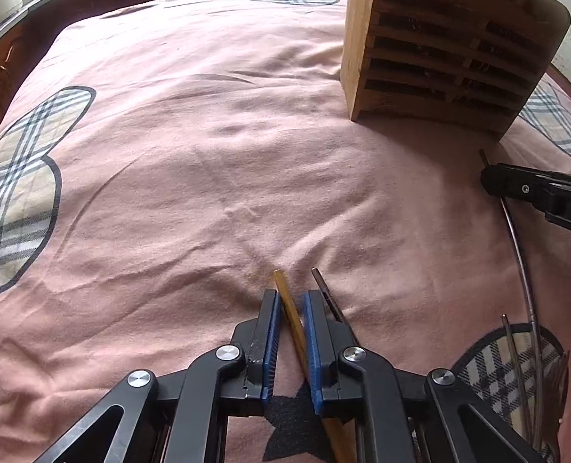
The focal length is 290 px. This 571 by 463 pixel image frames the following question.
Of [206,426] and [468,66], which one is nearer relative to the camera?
[206,426]

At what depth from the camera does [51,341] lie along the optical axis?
10.5 centimetres

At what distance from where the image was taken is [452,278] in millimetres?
131

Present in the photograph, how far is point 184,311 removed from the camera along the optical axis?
119mm

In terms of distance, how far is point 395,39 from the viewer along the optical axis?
131 millimetres

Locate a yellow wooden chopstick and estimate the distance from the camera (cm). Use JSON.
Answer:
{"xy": [291, 317], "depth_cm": 12.0}

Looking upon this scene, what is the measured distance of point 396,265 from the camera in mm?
134

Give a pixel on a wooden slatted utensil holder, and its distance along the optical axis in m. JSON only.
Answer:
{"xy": [449, 43], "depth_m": 0.126}

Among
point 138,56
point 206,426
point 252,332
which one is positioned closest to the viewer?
point 206,426

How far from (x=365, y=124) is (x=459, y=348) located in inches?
5.85

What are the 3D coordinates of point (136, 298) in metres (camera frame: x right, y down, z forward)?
(-0.069, 0.031, 0.120)

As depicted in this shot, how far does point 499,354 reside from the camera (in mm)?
111

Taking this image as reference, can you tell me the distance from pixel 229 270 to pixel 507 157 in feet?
0.734

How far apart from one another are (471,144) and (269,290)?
183 mm

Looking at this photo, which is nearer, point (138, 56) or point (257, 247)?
point (257, 247)

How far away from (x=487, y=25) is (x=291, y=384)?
0.218 m

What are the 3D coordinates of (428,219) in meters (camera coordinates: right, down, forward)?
(0.079, -0.006, 0.147)

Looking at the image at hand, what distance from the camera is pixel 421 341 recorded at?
4.59 inches

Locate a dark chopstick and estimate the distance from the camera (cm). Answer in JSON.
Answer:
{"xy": [325, 293], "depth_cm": 12.7}

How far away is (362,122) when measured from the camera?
0.599ft
